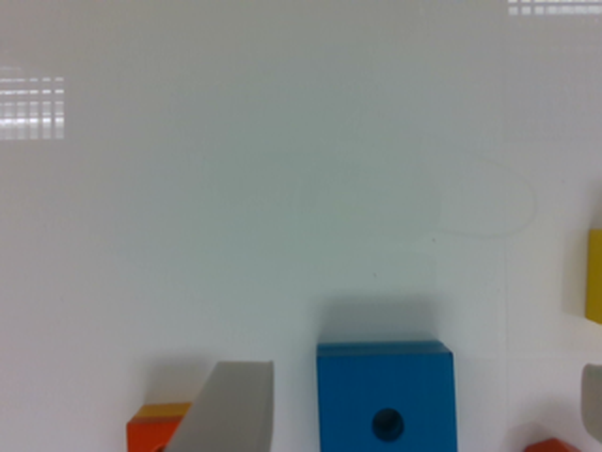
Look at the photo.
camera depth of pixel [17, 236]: 31.7 cm.
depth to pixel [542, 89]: 31.3 cm.
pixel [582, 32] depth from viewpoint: 31.2 cm.
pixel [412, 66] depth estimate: 31.3 cm.
